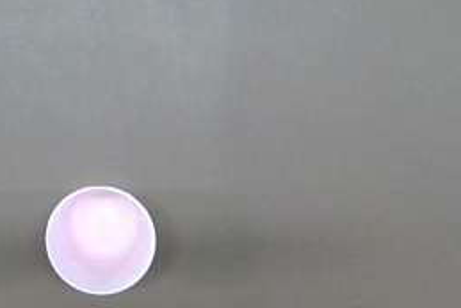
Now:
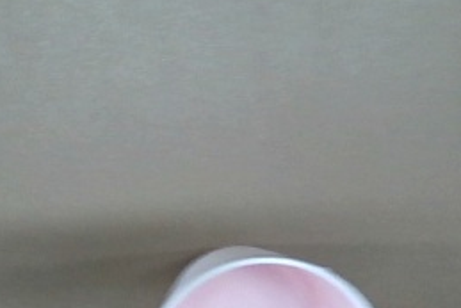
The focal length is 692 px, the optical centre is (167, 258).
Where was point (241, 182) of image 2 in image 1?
[106, 156]
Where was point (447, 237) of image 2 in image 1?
[212, 190]
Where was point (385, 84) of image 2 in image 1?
[180, 110]
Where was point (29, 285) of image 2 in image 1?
out of view
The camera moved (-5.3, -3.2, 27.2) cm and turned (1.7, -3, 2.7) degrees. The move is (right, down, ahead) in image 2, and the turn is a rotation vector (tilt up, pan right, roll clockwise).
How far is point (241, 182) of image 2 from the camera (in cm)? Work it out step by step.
In image 1: (106, 156)
Lens distortion: small
With the camera's turn undone = (106, 156) rotated by (-1.7, 3, -2.7) degrees = (138, 179)
Disparity in x = 138 − 241 = -103 px
Pixels from centre = 138 − 167 = -29 px
Depth = (focal length × move right − pixels from centre × move ahead) / disparity = (692 × (-5.3) − (-29) × 27.2) / (-103) = (-3667.6 − (-788.8)) / (-103) = -2878.8 / (-103) = 27.9 cm
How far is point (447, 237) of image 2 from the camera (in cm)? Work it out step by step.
In image 1: (212, 190)
Lens distortion: small
With the camera's turn undone = (212, 190) rotated by (-1.7, 3, -2.7) degrees = (246, 208)
Disparity in x = 246 − 447 = -201 px
Pixels from centre = 246 − 167 = 79 px
Depth = (focal length × move right − pixels from centre × move ahead) / disparity = (692 × (-5.3) − 79 × 27.2) / (-201) = (-3667.6 − 2148.8) / (-201) = -5816.4 / (-201) = 28.9 cm
